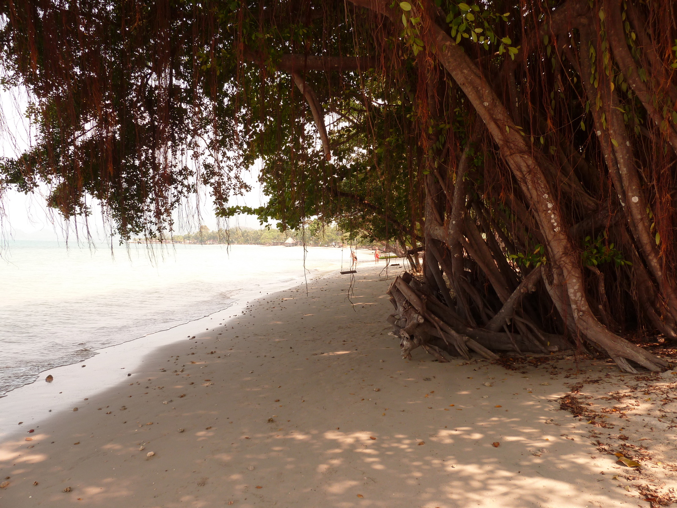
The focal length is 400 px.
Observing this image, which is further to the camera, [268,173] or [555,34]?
[268,173]

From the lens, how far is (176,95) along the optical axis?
199 inches

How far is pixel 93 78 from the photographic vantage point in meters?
4.11

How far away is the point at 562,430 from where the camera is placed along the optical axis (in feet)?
9.70

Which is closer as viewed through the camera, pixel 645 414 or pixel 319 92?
pixel 645 414

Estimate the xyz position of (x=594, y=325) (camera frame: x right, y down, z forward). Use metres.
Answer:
(2.46, 0.69, 3.82)

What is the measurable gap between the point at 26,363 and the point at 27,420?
3535 mm

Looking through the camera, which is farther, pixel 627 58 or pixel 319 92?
pixel 319 92

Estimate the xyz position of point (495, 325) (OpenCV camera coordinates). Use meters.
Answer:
(1.98, 0.90, 5.00)

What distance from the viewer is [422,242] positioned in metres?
8.34

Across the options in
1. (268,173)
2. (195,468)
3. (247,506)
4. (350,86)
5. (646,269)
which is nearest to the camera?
(247,506)

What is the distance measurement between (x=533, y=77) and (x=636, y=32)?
1.07m

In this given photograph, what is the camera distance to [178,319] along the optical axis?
1132 centimetres

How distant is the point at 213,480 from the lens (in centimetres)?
287

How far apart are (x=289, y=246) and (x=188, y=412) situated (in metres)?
66.4

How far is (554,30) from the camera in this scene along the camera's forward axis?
11.6 ft

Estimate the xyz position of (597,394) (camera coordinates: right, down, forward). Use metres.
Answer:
(2.24, 1.21, 3.44)

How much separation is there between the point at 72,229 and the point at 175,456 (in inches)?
92.5

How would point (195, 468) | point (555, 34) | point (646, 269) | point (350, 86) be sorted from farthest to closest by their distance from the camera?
1. point (350, 86)
2. point (646, 269)
3. point (555, 34)
4. point (195, 468)

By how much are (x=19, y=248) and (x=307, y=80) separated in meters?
85.7

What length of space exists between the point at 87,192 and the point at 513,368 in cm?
587

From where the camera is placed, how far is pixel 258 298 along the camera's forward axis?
14.6 meters

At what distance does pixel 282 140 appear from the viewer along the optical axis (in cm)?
637
